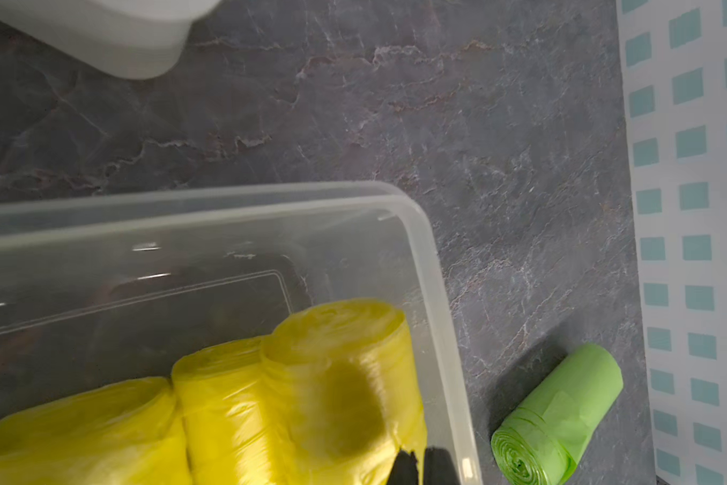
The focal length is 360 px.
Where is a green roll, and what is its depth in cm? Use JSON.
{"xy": [541, 440], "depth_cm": 24.6}
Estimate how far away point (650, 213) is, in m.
0.480
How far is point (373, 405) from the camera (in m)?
0.102
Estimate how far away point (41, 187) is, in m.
0.126
